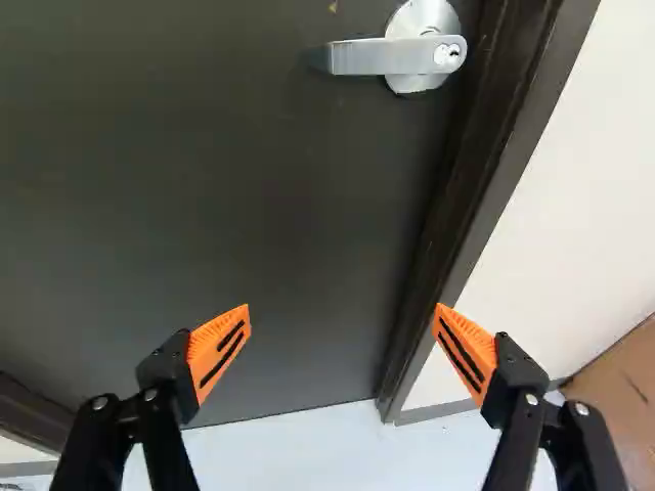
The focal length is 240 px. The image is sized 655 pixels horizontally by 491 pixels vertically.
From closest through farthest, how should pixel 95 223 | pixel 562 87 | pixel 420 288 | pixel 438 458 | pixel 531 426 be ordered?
pixel 531 426 → pixel 562 87 → pixel 95 223 → pixel 420 288 → pixel 438 458

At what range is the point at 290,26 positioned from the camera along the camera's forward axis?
22.9cm

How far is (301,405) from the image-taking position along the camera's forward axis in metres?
0.84

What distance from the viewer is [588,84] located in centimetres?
23.2

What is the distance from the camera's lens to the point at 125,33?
0.21m

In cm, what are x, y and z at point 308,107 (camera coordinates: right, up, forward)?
(-3.1, 16.6, 27.4)

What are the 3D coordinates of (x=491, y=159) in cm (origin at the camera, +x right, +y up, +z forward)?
(17.1, 10.6, 26.7)

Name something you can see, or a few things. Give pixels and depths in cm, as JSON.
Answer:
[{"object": "silver door handle", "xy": [379, 56], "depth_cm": 20.1}]

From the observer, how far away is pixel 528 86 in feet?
0.71

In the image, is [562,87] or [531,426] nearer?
[531,426]

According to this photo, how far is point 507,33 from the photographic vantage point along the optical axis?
8.69 inches

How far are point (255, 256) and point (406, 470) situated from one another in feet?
2.76

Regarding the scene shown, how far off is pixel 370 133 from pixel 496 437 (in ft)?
3.48

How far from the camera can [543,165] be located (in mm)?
287

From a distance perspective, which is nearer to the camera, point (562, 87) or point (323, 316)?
point (562, 87)

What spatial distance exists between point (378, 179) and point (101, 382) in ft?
2.53

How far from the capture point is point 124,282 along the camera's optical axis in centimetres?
39.1

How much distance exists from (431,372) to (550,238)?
1.426 feet
